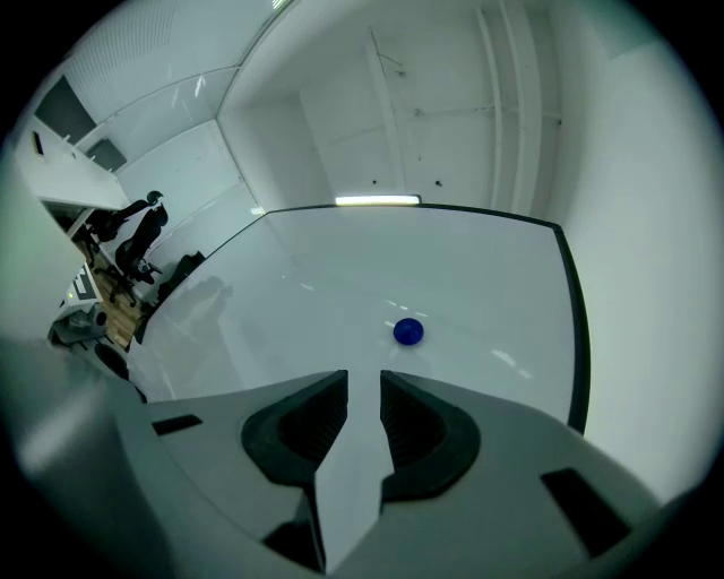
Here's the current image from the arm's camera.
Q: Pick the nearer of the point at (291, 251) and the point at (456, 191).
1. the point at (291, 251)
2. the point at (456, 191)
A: 1
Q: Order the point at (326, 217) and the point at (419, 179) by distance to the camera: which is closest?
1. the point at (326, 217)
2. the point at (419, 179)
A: 1
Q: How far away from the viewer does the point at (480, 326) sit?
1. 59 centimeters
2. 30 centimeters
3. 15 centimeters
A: 3
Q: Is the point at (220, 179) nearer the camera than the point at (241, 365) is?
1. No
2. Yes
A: 1
